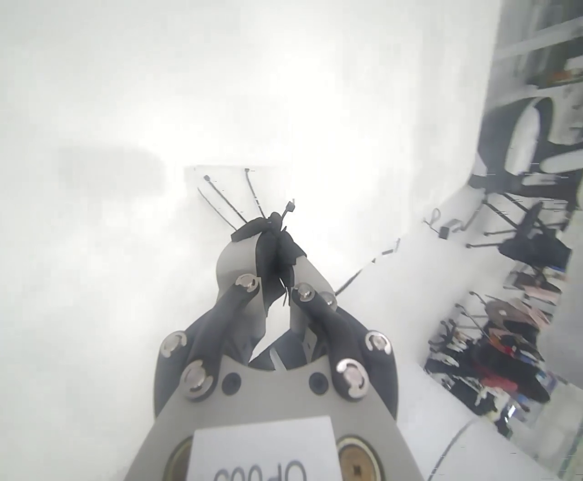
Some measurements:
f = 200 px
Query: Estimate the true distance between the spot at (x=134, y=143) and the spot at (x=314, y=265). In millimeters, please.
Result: 280
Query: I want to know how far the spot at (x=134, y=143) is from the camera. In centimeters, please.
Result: 17.9
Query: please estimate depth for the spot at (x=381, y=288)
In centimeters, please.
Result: 186.1
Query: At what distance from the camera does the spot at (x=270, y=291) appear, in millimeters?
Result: 117
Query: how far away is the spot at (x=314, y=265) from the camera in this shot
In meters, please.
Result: 0.343
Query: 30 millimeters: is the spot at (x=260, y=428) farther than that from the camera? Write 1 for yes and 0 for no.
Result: 1
